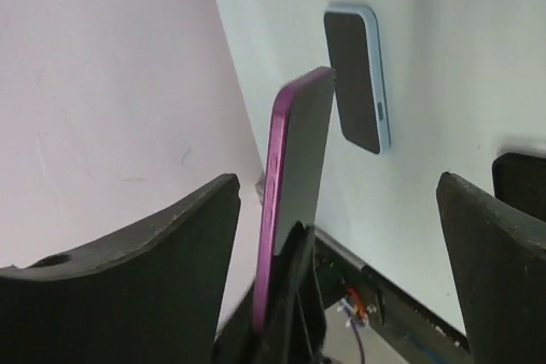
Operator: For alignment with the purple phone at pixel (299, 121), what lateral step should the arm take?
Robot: About 0.016 m to the left.
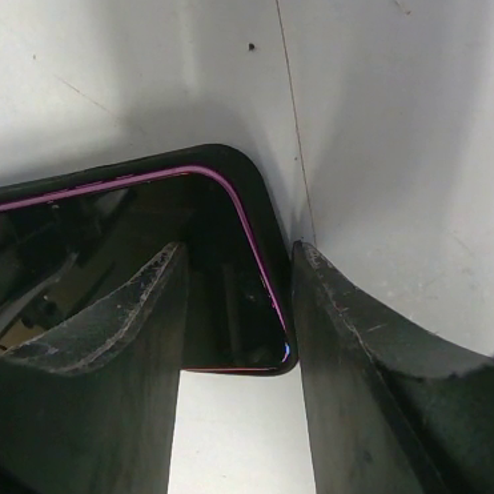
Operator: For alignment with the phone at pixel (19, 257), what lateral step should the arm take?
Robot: About 0.081 m to the left.
